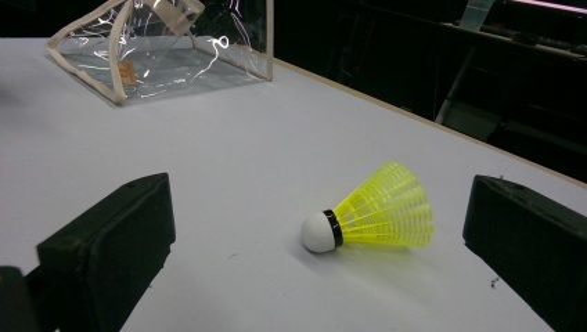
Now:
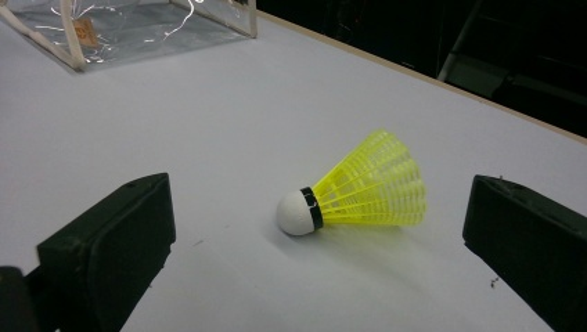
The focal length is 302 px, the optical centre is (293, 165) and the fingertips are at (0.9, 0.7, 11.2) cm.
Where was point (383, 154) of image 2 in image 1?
[395, 182]
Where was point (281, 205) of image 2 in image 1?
[305, 224]
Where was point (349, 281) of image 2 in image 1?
[366, 294]
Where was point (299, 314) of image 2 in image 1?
[323, 321]
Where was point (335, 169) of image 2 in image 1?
[353, 194]
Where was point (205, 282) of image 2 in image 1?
[239, 290]
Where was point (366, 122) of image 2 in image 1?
[374, 157]
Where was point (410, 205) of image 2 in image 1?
[419, 226]
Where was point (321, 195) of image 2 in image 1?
[341, 216]
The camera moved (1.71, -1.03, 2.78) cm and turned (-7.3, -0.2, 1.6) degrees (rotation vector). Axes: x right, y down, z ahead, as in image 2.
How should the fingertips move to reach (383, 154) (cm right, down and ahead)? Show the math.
Same point in image 1: (395, 182)
Lens distortion: small
With the camera's turn undone = (395, 182) rotated by (7.3, 0.2, -1.6) degrees = (396, 141)
Shift in x = 396 − 383 = 13 px
Pixels from centre = 396 − 293 = 103 px
Depth = (focal length × move right − pixels from centre × move ahead) ÷ shift = (302 × 1.71 − 103 × 2.78) ÷ 13 = (516.42 − 286.34) ÷ 13 = 230.08 ÷ 13 = 17.7 cm
Right of the camera = (x − centre x) × depth ÷ focal length = (383 − 293) × 17.7 ÷ 302 = 5.3 cm
Down from the camera = (y − centre y) × depth ÷ focal length = (154 − 165) × 17.7 ÷ 302 = -0.6 cm
Offset = (right, down, depth) − fingertips = (5.3, -0.6, 17.7) − (0.9, 0.7, 11.2) = (4.4, -1.3, 6.5) cm
Between the fingers? no
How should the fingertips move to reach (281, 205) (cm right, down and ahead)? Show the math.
Same point in image 1: (305, 224)
Lens distortion: small
With the camera's turn undone = (305, 224) rotated by (7.3, 0.2, -1.6) degrees = (307, 184)
Shift in x = 307 − 281 = 26 px
Pixels from centre = 307 − 293 = 14 px
Depth = (focal length × move right − pixels from centre × move ahead) ÷ shift = (302 × 1.71 − 14 × 2.78) ÷ 26 = (516.42 − 38.92) ÷ 26 = 477.5 ÷ 26 = 18.4 cm
Right of the camera = (x − centre x) × depth ÷ focal length = (281 − 293) × 18.4 ÷ 302 = -0.7 cm
Down from the camera = (y − centre y) × depth ÷ focal length = (205 − 165) × 18.4 ÷ 302 = 2.4 cm
Offset = (right, down, depth) − fingertips = (-0.7, 2.4, 18.4) − (0.9, 0.7, 11.2) = (-1.6, 1.7, 7.2) cm
Between the fingers? no
